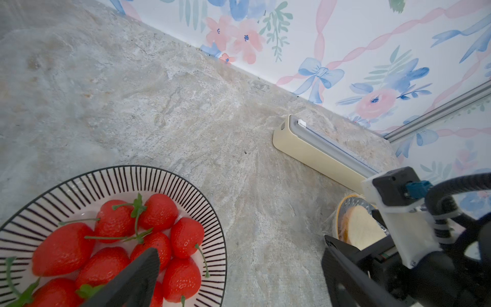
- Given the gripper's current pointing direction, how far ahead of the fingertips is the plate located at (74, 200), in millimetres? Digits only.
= 75
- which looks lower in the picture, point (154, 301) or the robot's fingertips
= point (154, 301)
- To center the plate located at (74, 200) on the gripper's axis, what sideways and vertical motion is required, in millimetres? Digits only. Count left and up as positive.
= [+171, -29]
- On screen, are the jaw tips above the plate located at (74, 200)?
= no
